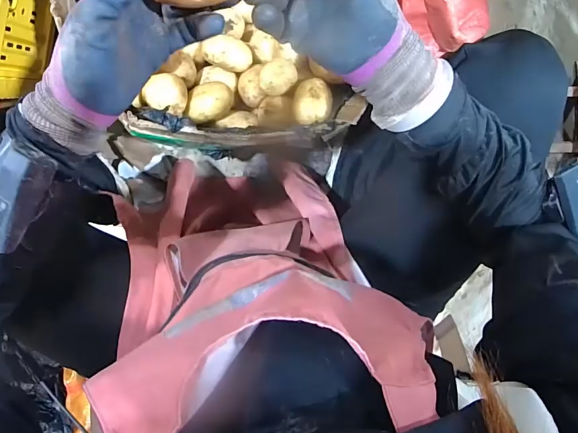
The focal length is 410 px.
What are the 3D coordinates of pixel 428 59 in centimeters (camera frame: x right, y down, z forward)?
(11.0, -11.0, 28.2)

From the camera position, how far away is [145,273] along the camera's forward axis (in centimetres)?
44.7

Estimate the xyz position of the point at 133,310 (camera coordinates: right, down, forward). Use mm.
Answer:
(-161, 107, 418)

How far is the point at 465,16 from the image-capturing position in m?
0.68

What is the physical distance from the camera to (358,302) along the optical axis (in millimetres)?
353

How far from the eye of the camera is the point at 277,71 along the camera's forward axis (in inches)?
21.80

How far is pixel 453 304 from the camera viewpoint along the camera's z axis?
106.0cm

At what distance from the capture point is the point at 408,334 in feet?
1.02

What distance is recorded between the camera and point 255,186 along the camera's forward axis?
30.29 inches

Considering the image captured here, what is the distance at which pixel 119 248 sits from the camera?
1.465 ft

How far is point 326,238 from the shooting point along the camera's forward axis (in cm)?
51.1
